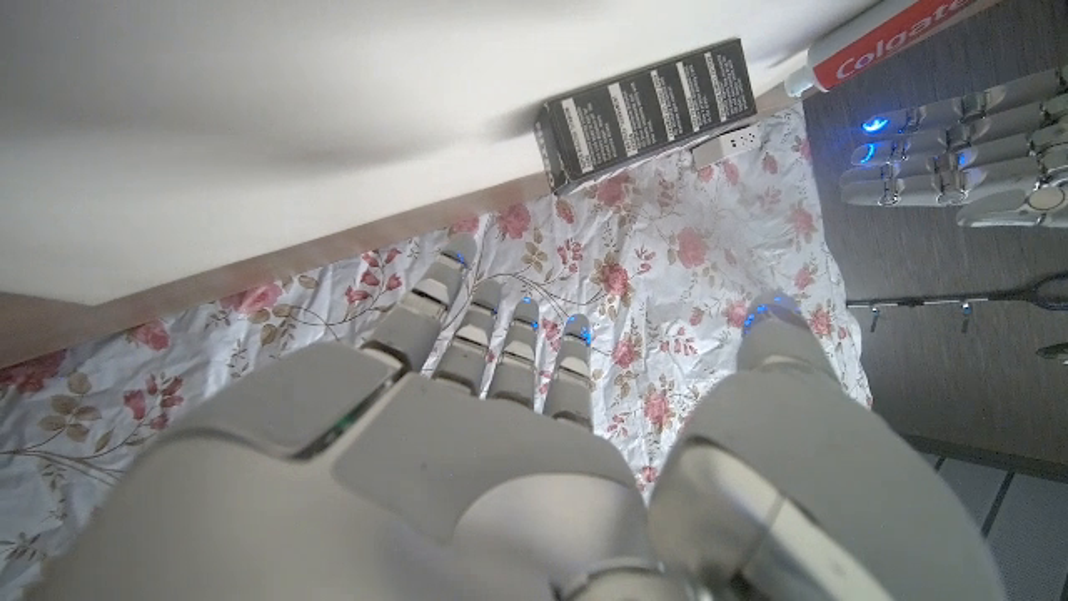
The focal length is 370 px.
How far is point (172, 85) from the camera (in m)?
0.099
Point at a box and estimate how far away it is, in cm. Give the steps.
Pixel: (661, 107)
Edge pixels: (541, 152), (748, 81)
Size in pixels = sqrt((748 - 541)^2 + (152 - 81)^2) = 219 px
Physical size: about 13.4 cm
Depth = focal length * physical size / size in pixels = 370 * 13.4 / 219 = 22.6 cm
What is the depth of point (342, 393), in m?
0.064
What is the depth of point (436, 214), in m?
0.471
